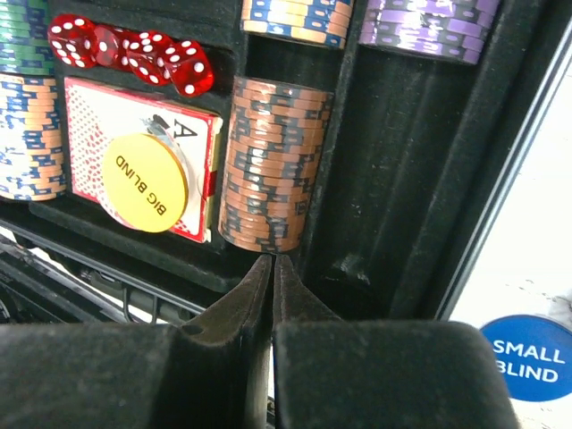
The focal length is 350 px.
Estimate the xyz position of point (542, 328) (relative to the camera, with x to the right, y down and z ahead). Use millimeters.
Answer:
(118, 52, 162)

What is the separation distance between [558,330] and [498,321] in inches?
0.94

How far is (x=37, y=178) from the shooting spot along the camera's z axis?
0.195m

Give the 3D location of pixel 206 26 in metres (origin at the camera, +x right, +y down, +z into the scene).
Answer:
(-0.036, -0.082, 0.150)

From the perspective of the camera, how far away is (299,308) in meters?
0.087

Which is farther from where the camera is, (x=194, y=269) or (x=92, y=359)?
(x=194, y=269)

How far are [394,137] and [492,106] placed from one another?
42mm

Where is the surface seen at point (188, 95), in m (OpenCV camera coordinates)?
(-0.045, -0.055, 0.157)

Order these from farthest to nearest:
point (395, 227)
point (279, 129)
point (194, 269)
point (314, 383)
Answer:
point (194, 269)
point (395, 227)
point (279, 129)
point (314, 383)

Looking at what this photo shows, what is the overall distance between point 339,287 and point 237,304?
8.9 cm

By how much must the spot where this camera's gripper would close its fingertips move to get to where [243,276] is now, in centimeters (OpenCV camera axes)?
(-1.6, 1.0, 2.2)

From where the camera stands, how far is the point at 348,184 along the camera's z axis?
0.156m

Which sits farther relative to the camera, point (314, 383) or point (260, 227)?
point (260, 227)

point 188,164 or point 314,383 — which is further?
point 188,164

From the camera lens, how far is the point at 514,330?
0.547 feet

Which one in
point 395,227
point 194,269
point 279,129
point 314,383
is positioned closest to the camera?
point 314,383

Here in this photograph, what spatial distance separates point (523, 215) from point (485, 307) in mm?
50

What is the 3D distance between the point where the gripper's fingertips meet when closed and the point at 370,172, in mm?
57

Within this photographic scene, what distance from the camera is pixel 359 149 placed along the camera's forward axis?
0.151 m

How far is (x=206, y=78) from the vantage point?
0.511 feet

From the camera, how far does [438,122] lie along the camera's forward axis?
133mm

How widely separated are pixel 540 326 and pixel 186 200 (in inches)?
6.88

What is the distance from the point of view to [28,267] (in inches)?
11.73

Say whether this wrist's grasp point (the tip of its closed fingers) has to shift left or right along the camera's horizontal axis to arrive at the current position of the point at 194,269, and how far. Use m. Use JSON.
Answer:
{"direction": "left", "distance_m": 0.041}

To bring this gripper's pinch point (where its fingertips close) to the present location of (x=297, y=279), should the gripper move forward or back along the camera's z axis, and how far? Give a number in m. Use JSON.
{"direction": "back", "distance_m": 0.037}

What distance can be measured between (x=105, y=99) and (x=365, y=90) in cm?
12.5

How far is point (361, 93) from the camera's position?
0.457 feet
